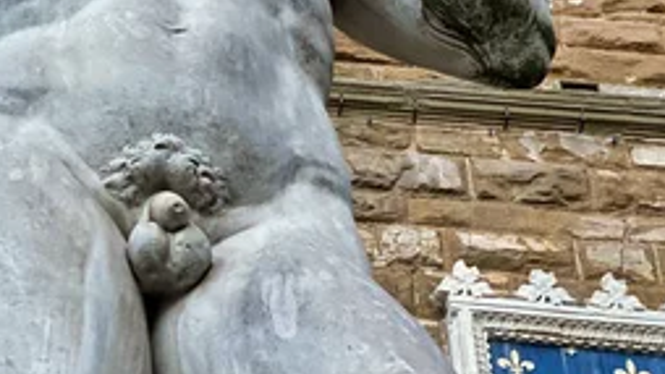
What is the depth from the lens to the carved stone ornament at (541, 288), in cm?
530.5
